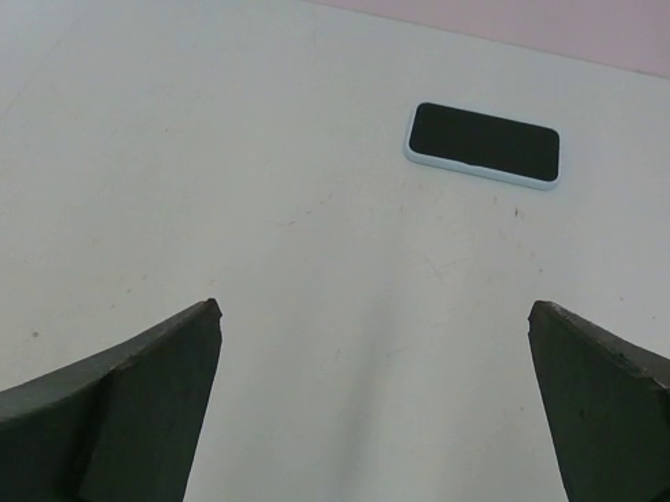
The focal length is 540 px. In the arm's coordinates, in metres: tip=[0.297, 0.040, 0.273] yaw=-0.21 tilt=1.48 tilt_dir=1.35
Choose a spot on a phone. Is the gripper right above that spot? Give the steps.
Phone: pixel (456, 139)
Going straight down, the gripper lands at: (350, 484)
Offset right in the picture ≈ 0.093 m
Offset up in the picture ≈ 0.306 m
Picture right, in the arm's axes = (cos(yaw), sin(yaw)) = (cos(-0.21), sin(-0.21)) = (0.978, -0.208)
Picture up, in the arm's axes = (-sin(yaw), cos(yaw)) = (0.208, 0.978)
Move = offset right · picture right + offset up · picture up = 0.093 · (0.978, -0.208) + 0.306 · (0.208, 0.978) = (0.155, 0.280) m
Target = tip + move = (0.297, 0.040) + (0.155, 0.280) = (0.452, 0.320) m
Length of the move = √(0.155² + 0.280²) = 0.320 m
Lined up (within 0.02 m)? 0.320 ≥ 0.02, so no
